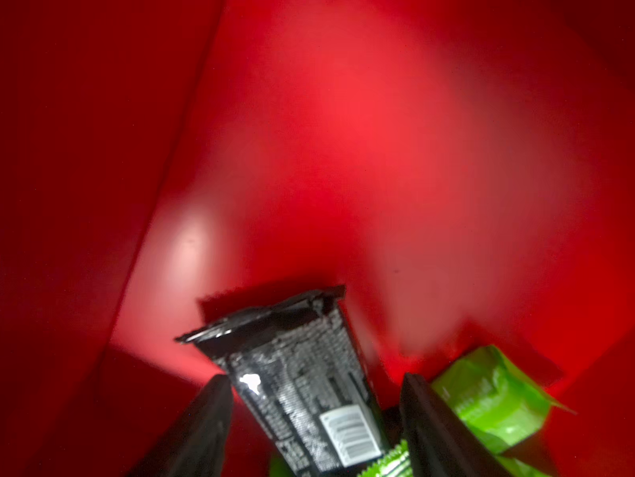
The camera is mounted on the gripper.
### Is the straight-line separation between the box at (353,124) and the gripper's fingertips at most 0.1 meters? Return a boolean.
True

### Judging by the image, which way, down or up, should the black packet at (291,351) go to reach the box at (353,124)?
Up

